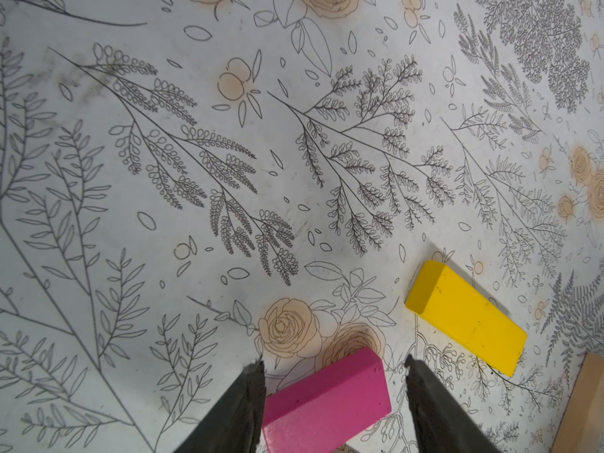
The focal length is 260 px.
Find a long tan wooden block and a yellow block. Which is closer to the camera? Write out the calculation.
Long tan wooden block: at (597, 382), depth: about 21.0 cm
Yellow block: at (444, 298), depth: about 13.8 cm
Depths: 13.8 < 21.0
Closer to the camera: yellow block
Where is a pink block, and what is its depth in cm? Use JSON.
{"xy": [325, 408], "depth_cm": 11.5}
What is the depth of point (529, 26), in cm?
17.9
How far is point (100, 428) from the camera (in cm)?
9.4
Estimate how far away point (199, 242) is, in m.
0.105
